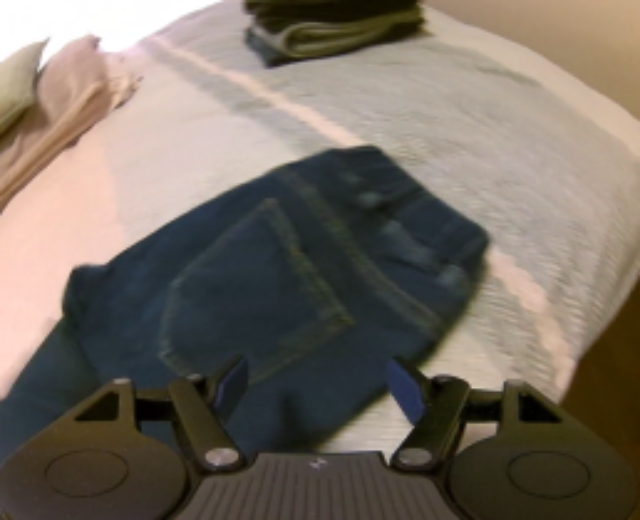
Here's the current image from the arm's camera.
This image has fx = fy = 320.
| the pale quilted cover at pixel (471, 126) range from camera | 14.4 inches |
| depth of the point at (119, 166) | 18.0 inches |
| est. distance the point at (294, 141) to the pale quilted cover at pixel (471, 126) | 9.0 inches |
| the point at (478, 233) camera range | 9.8 inches |
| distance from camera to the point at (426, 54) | 19.3 inches |
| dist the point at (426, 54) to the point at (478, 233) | 17.0 inches |
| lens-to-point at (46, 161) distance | 20.2 inches |
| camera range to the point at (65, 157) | 21.3 inches |
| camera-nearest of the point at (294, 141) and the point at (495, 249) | the point at (495, 249) |
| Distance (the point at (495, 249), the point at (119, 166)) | 21.5 inches |
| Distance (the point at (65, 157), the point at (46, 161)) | 1.9 inches |
